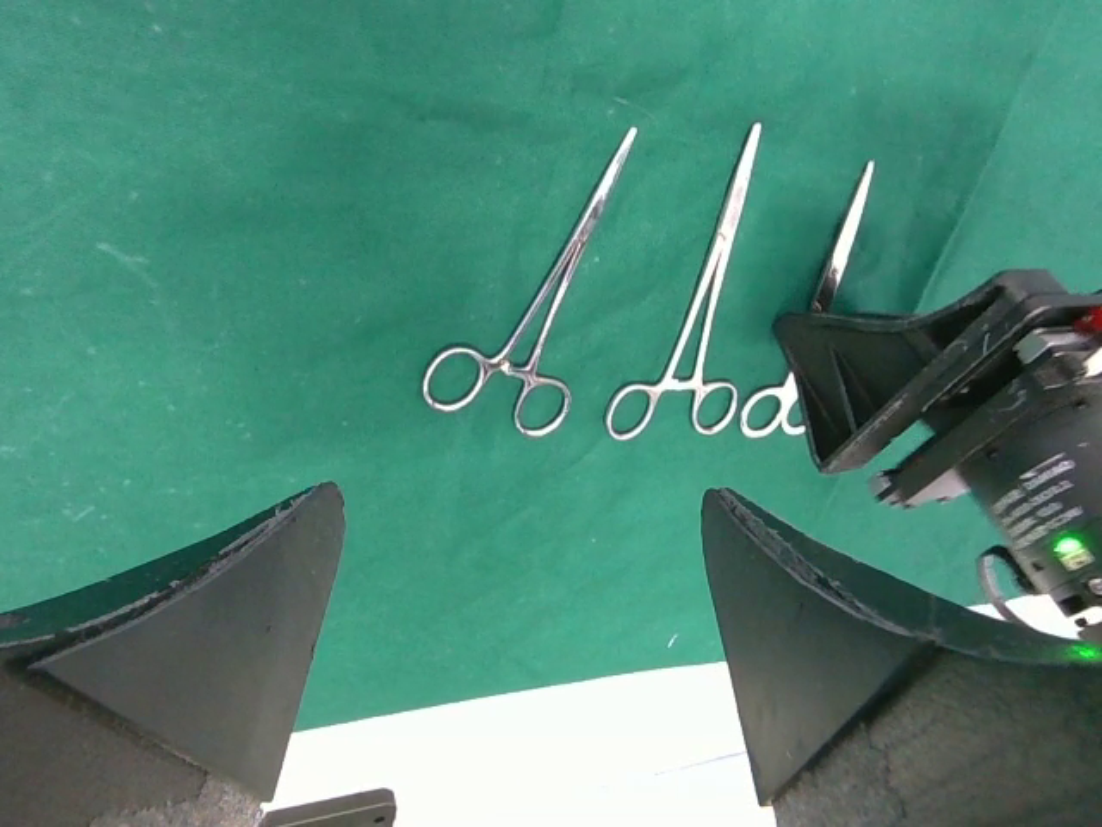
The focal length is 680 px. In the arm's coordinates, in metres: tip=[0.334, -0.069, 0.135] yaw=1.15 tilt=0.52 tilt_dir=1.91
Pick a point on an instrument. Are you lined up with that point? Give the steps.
Instrument: pixel (553, 288)
Spot straight below the gripper: (411, 312)
Offset right in the image: about 0.055 m
Offset up in the image: about 0.002 m
Image right, in the arm's axes = (cos(yaw), sin(yaw)) = (cos(1.15), sin(1.15)) = (0.408, 0.913)
Image up, in the arm's axes = (-sin(yaw), cos(yaw)) = (-0.913, 0.408)
Move = offset right * image right + offset up * image up = 0.055 * (0.408, 0.913) + 0.002 * (-0.913, 0.408) = (0.021, 0.051) m
Goal = tip + move = (0.334, -0.069) + (0.021, 0.051) = (0.355, -0.018) m
Length of the move = sqrt(0.021^2 + 0.051^2) = 0.055 m
Lined up (within 0.02 m)? 0.055 >= 0.02, so no
